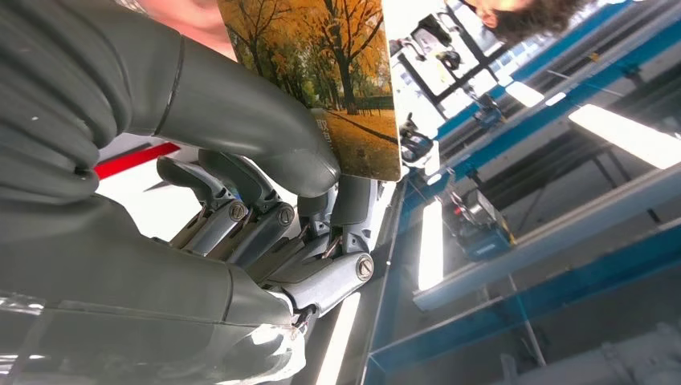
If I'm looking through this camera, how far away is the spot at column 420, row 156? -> Estimated at 6.9 ft.
